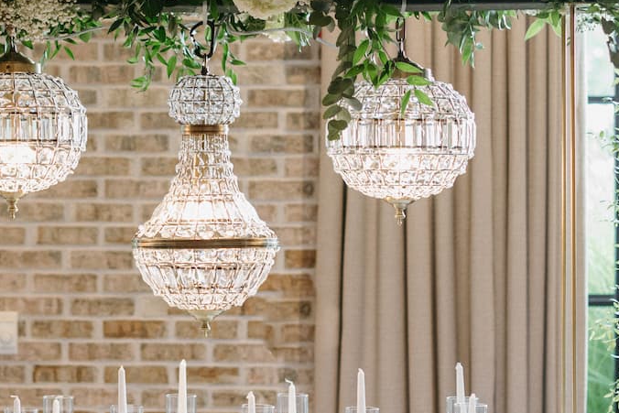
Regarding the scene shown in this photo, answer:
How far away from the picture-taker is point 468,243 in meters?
3.82

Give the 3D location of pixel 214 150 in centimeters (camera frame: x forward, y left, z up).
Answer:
(231, 17, 10)

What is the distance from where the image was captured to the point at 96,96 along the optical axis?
366cm

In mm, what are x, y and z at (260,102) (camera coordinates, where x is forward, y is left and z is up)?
(3707, 139, 295)

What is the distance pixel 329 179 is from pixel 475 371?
681mm

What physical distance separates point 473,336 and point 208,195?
167 centimetres

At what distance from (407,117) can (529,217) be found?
163 cm

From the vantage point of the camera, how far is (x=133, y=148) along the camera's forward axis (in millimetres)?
3677

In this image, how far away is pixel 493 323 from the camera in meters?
3.78

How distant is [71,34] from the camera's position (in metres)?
2.43

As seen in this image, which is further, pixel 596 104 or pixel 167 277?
pixel 596 104

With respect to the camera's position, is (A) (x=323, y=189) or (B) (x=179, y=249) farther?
(A) (x=323, y=189)

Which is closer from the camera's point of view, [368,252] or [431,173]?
[431,173]

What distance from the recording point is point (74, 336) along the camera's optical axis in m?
3.67

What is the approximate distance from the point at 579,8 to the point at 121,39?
1.55 m

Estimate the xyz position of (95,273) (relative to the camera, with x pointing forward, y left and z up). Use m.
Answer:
(3.68, 0.61, -0.19)

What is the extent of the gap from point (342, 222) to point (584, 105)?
2.43 ft

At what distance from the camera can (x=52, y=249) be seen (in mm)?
3672

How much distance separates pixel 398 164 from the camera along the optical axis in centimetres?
227

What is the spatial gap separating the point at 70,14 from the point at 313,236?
1639 mm

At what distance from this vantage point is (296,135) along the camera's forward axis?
3.72 m
